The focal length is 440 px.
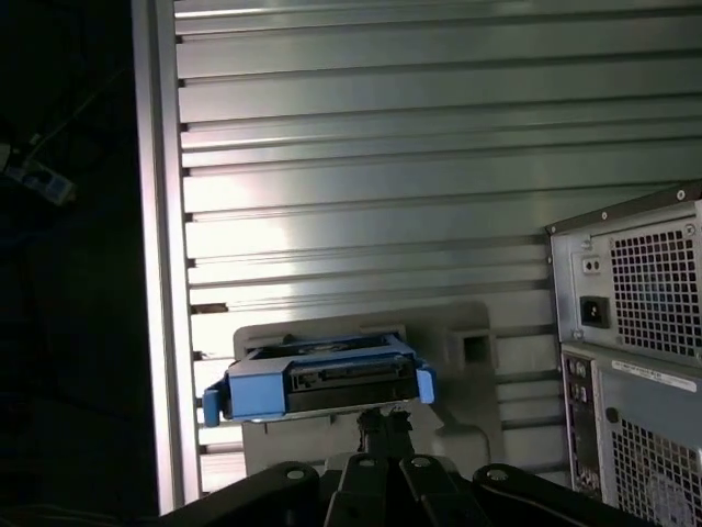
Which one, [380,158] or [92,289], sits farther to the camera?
[92,289]

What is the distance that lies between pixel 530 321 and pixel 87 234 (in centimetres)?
120.8

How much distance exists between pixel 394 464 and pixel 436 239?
0.924 feet

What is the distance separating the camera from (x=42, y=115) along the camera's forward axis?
1.200 metres

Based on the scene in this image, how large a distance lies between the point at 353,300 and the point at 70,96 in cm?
125.8

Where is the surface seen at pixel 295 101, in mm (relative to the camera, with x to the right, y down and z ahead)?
(-49, -148, 383)

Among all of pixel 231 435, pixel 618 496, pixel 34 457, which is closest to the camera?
pixel 618 496

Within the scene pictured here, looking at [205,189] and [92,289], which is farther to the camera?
[92,289]

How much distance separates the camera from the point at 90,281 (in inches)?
46.50

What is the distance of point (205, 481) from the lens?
36.6 centimetres

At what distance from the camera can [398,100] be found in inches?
15.17

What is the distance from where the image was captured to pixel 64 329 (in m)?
1.171

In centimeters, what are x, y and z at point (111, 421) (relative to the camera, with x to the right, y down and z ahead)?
(-65.2, 41.4, 116.9)

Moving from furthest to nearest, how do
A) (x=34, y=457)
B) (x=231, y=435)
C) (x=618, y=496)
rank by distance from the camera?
1. (x=34, y=457)
2. (x=231, y=435)
3. (x=618, y=496)

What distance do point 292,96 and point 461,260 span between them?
208 millimetres

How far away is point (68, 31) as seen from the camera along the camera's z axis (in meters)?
1.219

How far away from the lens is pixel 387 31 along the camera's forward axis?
388 millimetres

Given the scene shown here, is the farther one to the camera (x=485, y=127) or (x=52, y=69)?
(x=52, y=69)

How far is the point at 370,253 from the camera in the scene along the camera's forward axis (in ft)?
1.243

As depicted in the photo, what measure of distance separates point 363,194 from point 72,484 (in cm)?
127.2

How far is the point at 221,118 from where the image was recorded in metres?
0.381

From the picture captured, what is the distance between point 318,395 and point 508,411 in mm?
226

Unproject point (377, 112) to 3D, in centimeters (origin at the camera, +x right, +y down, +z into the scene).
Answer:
(2.4, -13.9, 38.4)
